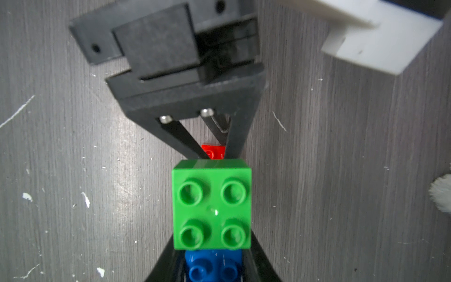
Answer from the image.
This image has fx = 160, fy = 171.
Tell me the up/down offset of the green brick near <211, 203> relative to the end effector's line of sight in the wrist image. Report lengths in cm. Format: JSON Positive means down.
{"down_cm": -3.7}

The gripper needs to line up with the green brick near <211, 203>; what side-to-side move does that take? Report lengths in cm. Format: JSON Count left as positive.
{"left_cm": 0.4}

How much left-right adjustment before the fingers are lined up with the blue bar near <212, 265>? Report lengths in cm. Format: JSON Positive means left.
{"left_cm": 0.3}

